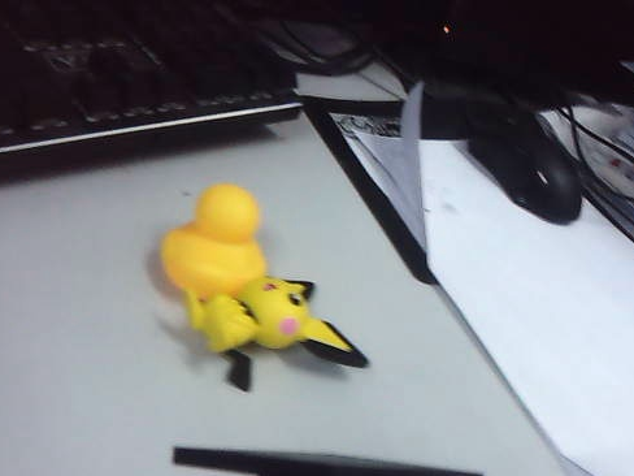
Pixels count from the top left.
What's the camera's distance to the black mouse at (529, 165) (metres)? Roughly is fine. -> 0.45
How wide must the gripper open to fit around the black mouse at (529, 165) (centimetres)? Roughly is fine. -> 6
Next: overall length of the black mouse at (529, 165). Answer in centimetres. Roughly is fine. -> 10
